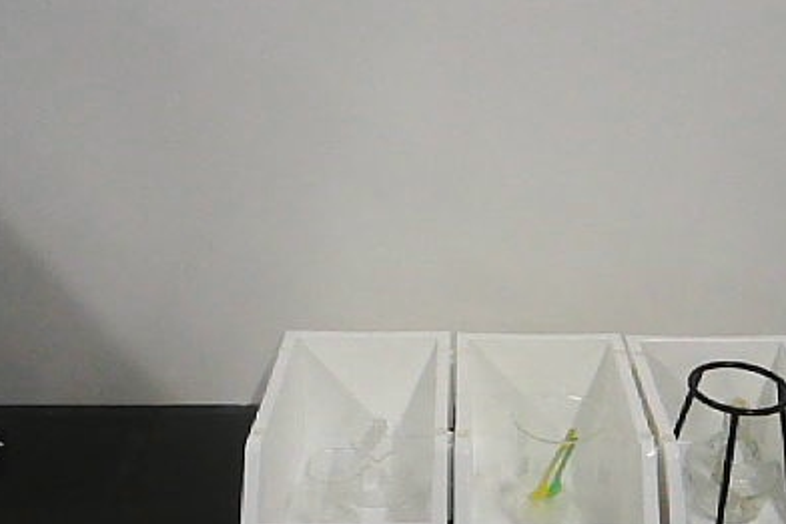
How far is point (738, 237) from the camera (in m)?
0.939
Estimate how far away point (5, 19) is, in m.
0.864
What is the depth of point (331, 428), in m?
0.947
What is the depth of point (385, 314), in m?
0.974
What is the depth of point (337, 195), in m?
0.923
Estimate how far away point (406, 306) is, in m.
0.972
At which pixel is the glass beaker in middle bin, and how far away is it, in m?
(550, 434), 0.927 m
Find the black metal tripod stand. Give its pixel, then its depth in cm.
(694, 380), 90.6 cm
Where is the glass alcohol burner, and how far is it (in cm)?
(750, 494), 85.7 cm
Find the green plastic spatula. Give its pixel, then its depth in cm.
(554, 482), 83.7 cm
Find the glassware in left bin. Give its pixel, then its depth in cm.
(345, 482), 86.3 cm
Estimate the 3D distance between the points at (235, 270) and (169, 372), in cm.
13.9
